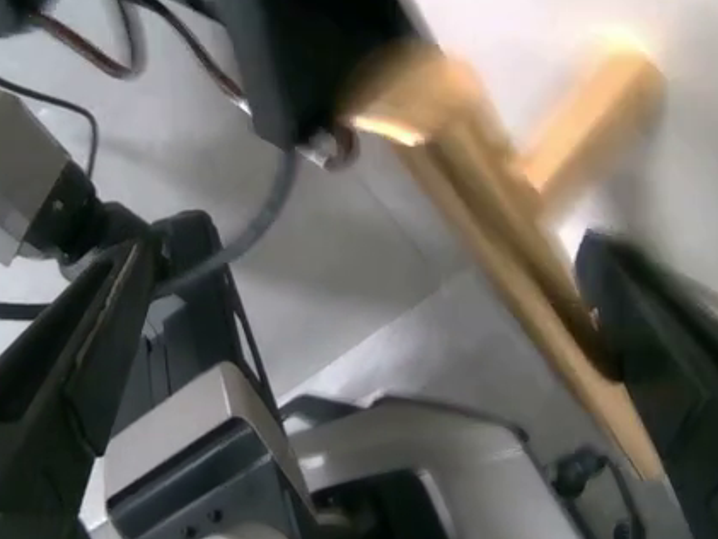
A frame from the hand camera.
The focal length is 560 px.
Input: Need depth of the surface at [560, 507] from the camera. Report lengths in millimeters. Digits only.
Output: 546
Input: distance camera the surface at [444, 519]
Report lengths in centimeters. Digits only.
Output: 55.9
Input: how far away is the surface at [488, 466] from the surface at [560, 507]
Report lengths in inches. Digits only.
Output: 2.9
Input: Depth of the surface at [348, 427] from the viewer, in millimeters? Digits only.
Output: 667
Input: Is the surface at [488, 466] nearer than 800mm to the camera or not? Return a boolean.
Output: true
